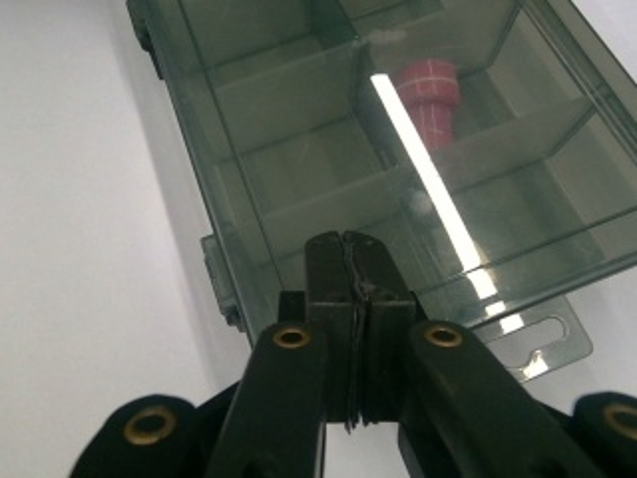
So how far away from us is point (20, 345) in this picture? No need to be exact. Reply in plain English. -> Relative to the camera, point (20, 345) sits at a depth of 0.15 m.
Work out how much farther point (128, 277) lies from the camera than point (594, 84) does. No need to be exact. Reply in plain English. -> Seen from the camera, point (128, 277) lies further off than point (594, 84) by about 0.02 m.
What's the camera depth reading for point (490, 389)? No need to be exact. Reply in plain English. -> The image puts point (490, 389) at a depth of 0.06 m.
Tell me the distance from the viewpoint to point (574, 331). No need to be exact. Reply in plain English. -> Judging by eye, point (574, 331) is 0.12 m from the camera.
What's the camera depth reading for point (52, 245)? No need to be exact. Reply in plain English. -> The estimated depth of point (52, 245) from the camera is 0.17 m.
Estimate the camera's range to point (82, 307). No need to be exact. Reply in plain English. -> Point (82, 307) is at a depth of 0.16 m.
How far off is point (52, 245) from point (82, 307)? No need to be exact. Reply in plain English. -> A straight line from point (82, 307) to point (52, 245) would be 0.03 m long.
